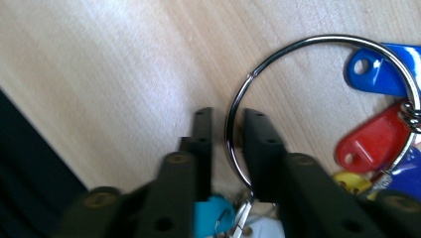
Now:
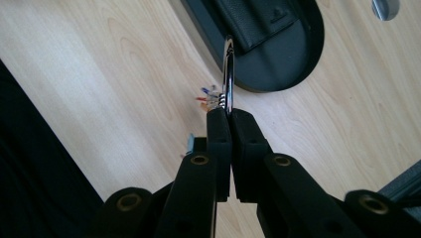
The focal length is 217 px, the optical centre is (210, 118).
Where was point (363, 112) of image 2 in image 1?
out of view
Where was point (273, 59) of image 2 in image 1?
out of view
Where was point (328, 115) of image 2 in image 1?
out of view
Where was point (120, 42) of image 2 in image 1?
out of view
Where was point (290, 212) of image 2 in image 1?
on the gripper
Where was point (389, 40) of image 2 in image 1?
out of view
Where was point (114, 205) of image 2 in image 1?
on the gripper
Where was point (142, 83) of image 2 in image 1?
out of view
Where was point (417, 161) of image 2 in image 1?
out of view
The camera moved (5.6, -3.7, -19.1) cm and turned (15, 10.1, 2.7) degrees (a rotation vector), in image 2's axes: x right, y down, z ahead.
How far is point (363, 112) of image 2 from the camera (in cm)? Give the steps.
Match in image 1: out of view, so can't triangulate
Estimated depth ≈ 34.3 cm
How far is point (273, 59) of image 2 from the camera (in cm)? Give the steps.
Match in image 1: out of view, so can't triangulate
Estimated depth ≈ 31.3 cm
